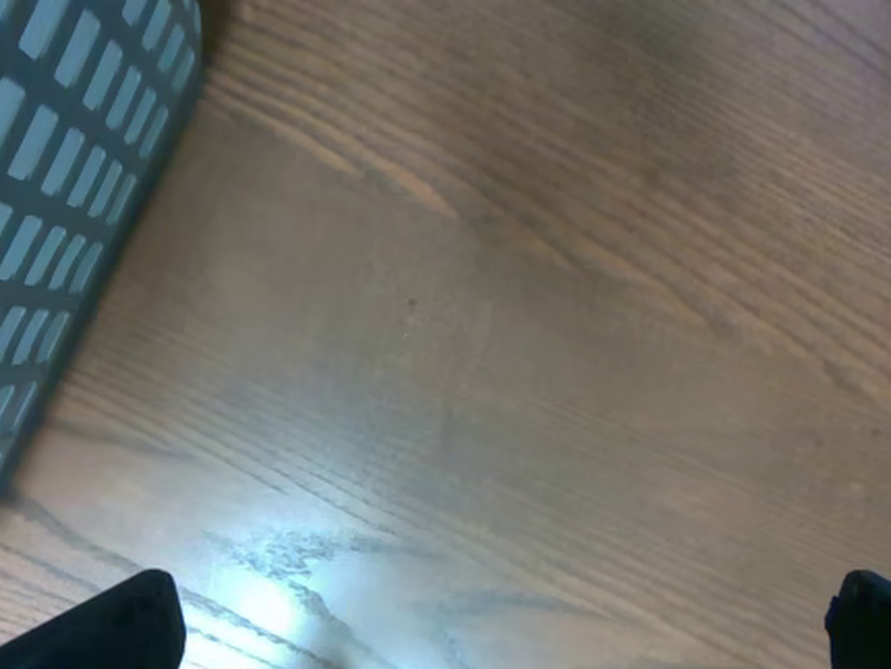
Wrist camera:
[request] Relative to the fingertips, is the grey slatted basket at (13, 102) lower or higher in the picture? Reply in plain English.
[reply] The grey slatted basket at (13, 102) is higher in the picture.
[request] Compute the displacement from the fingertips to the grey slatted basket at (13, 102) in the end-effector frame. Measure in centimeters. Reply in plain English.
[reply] Move the gripper 15.6cm to the left, 5.7cm up and 15.9cm forward.
